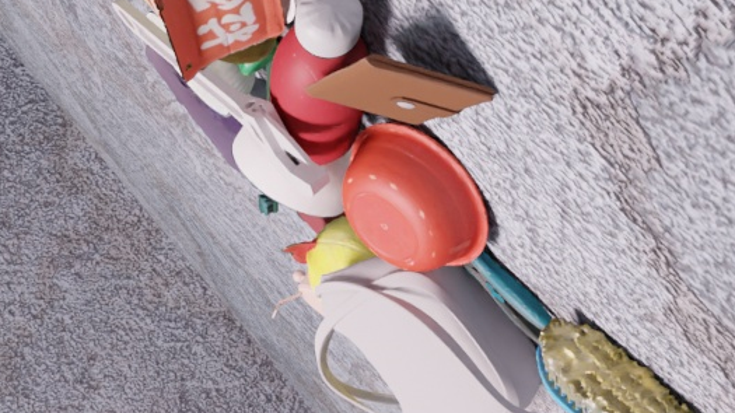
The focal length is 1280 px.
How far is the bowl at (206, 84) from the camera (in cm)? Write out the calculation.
Edge pixels: (145, 11), (257, 98)
Actual size ≈ 12.9 cm
Size in pixels = √((257 − 145)² + (98 − 11)²) = 142 px
Distance = focal length × actual size / size in pixels = 1280 × 12.9 / 142 = 116.3 cm
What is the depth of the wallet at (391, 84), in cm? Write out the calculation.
Edge pixels: (308, 88), (494, 95)
Actual size ≈ 11.8 cm
Size in pixels = √((494 − 308)² + (95 − 88)²) = 186 px
Distance = focal length × actual size / size in pixels = 1280 × 11.8 / 186 = 81.2 cm
